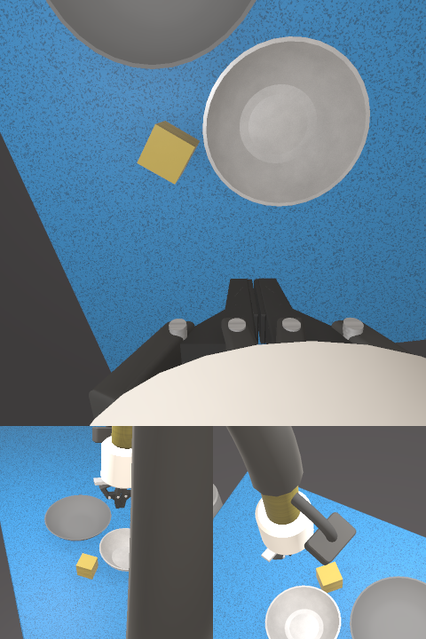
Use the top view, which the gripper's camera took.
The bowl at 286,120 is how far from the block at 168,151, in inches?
about 4.3 in

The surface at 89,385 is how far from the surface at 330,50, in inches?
about 71.5 in

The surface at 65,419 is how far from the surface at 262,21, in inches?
about 83.1 in

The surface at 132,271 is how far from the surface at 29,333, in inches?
about 57.4 in

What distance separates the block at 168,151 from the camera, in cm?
about 25.6 cm

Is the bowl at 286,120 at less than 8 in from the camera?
no

